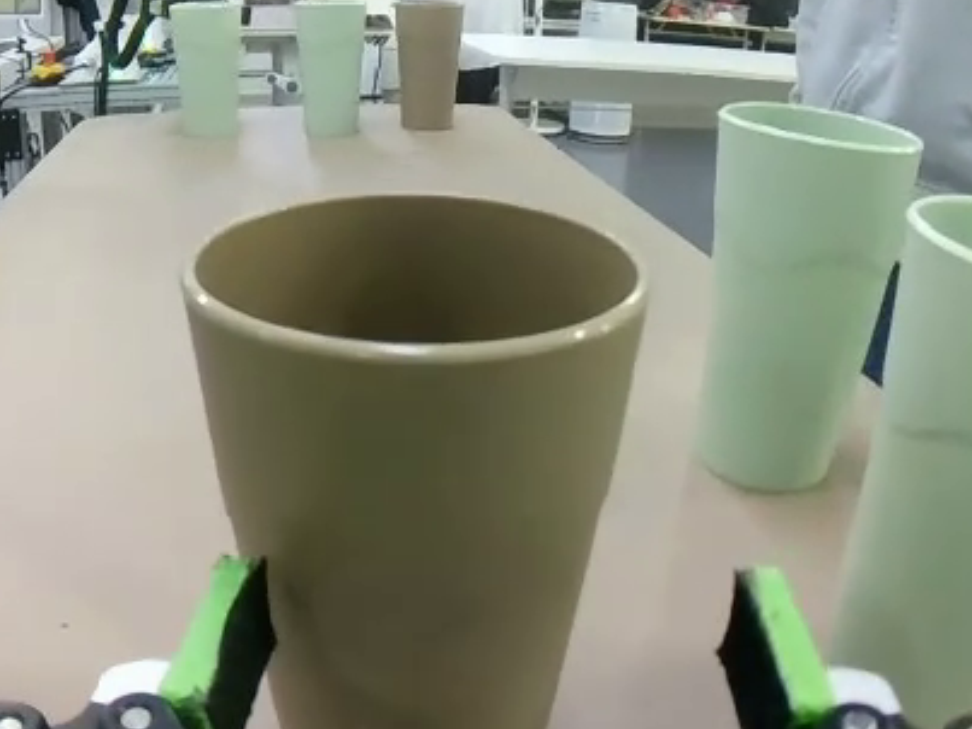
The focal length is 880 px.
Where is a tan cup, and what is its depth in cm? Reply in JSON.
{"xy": [418, 358], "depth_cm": 10.8}
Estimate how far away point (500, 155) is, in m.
0.83
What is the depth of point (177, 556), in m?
0.31
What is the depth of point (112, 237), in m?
0.71
